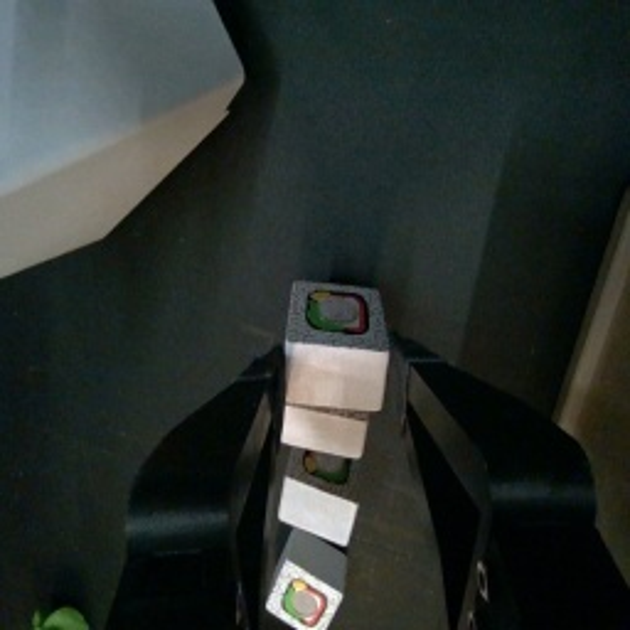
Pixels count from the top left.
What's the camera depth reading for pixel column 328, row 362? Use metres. 0.131 meters
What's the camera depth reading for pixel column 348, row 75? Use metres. 0.174 meters
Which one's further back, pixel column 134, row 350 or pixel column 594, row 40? Pixel column 134, row 350
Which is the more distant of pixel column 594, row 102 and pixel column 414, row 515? Pixel column 414, row 515
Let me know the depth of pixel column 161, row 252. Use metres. 0.211 meters
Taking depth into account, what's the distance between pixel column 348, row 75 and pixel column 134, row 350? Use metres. 0.166 meters
